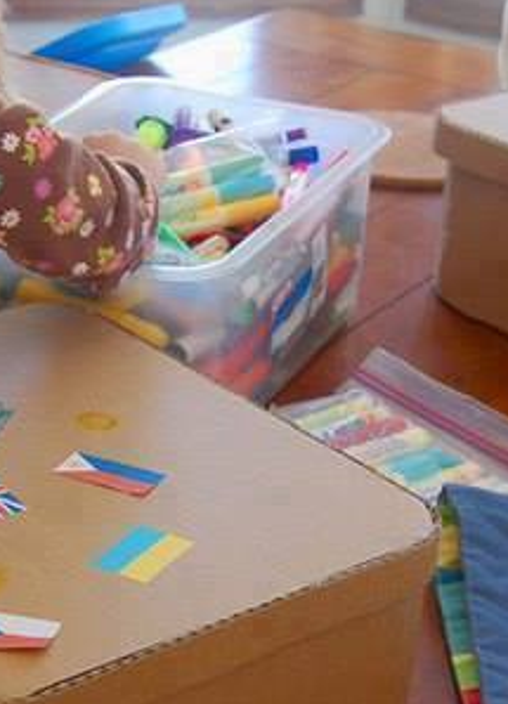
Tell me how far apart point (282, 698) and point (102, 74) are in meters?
0.78

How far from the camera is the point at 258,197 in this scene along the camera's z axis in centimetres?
110

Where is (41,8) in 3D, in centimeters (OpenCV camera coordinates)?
(-27, -44, 215)

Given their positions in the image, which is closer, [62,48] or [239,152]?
[239,152]

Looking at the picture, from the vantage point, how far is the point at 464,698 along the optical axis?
826 millimetres

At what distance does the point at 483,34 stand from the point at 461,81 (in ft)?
1.99

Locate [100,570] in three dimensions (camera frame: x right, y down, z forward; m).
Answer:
(-0.07, 0.10, 0.73)

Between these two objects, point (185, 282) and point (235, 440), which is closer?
point (235, 440)

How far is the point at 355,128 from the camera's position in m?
1.23

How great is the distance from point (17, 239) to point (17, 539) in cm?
24

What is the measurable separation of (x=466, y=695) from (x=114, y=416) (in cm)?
22

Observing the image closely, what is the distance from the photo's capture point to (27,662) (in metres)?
0.67

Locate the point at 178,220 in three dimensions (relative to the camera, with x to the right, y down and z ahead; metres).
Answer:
(-0.05, -0.08, 1.09)

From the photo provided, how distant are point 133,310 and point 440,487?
0.21 meters

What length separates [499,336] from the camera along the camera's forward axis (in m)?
1.21

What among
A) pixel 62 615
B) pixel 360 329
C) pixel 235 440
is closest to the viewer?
pixel 62 615

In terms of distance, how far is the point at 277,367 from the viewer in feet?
3.58

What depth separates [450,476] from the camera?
1.00m

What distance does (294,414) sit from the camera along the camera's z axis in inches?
41.3

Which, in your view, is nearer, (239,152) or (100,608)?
(100,608)

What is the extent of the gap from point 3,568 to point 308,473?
0.54 ft

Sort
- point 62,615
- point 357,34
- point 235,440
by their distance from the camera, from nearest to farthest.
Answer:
point 62,615 → point 235,440 → point 357,34

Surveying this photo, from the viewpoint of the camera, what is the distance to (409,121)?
156 cm
